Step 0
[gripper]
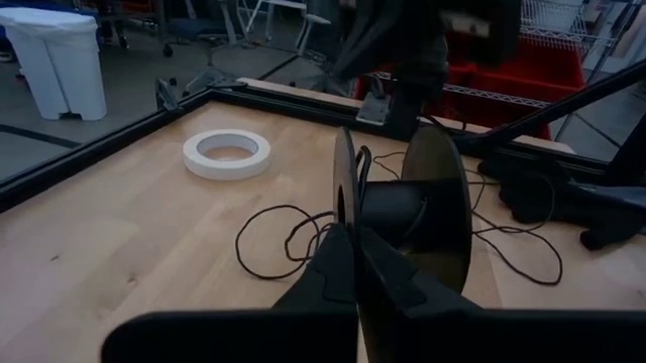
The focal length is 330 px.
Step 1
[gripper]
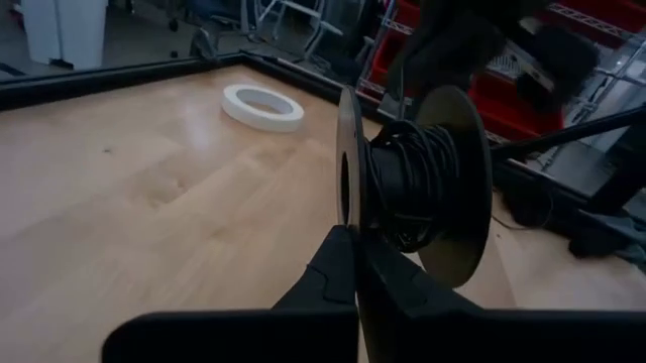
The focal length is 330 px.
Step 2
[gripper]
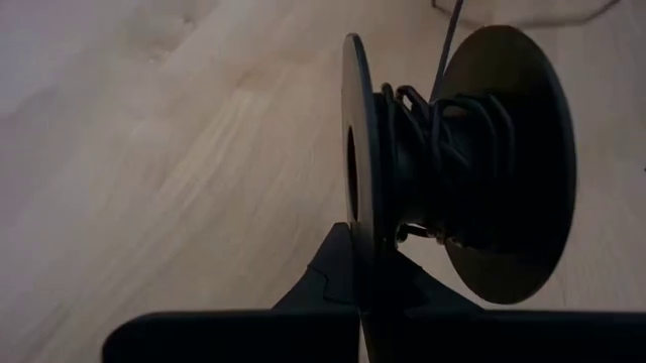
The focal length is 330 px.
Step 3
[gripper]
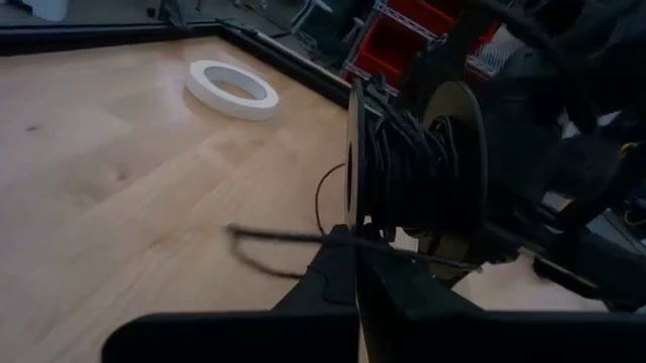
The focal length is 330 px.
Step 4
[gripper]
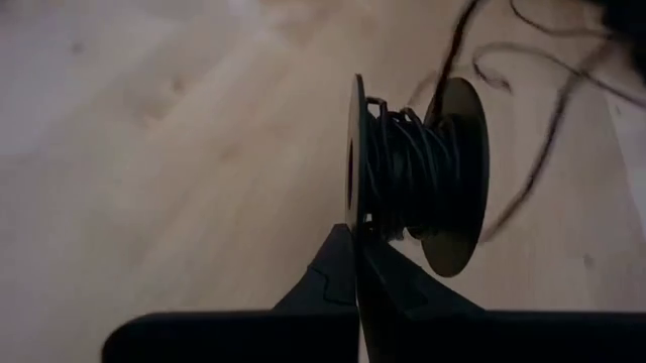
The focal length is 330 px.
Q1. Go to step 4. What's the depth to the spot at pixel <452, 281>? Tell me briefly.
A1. Approximately 16.7 centimeters.

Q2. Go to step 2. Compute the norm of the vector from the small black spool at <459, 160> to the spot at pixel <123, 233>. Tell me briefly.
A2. Somewhere around 12.7 centimeters.

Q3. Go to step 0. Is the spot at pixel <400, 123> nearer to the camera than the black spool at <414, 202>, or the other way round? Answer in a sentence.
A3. The black spool at <414, 202> is in front.

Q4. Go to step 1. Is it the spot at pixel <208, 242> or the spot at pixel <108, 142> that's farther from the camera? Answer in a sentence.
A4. The spot at pixel <108, 142> sits farther back.

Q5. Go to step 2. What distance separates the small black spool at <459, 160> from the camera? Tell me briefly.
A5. Around 7.5 centimeters.

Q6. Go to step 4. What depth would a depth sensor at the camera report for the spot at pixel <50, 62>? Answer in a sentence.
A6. That's 19.9 centimeters.

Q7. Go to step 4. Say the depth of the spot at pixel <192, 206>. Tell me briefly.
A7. 16.3 centimeters or so.

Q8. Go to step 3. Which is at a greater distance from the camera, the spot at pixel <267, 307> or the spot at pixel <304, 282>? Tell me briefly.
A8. Farther: the spot at pixel <267, 307>

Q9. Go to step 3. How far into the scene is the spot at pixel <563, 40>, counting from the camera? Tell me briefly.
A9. 18.0 centimeters, roughly.

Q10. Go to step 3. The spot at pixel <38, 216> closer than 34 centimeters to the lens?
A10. yes

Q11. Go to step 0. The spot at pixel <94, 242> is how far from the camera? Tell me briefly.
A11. Close to 29.5 centimeters.

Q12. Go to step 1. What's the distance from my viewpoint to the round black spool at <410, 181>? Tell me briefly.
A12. 11.0 centimeters or so.

